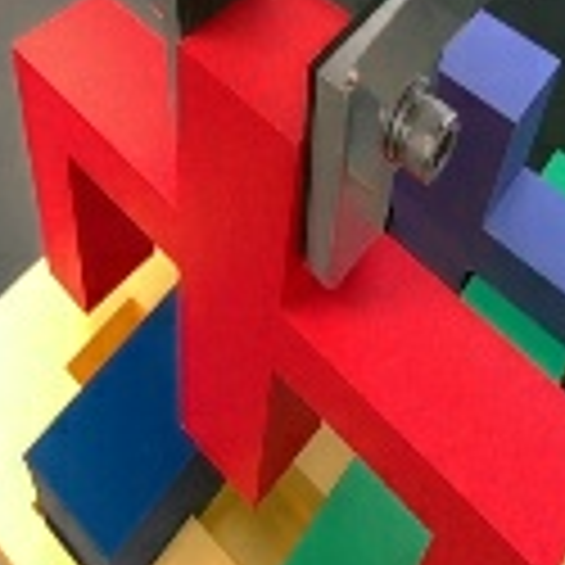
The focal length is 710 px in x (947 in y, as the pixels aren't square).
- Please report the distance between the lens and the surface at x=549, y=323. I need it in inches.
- The depth is 9.2 inches.
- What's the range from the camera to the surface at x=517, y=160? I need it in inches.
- Maybe 9.3 inches.
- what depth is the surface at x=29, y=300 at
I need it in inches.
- 10.2 inches or so.
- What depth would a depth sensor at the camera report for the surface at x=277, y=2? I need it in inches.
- 5.6 inches.
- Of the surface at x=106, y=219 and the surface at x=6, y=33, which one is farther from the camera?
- That's the surface at x=6, y=33.
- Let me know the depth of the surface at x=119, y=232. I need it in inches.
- Its depth is about 8.5 inches.
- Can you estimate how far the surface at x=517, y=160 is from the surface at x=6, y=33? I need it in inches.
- About 12.1 inches apart.
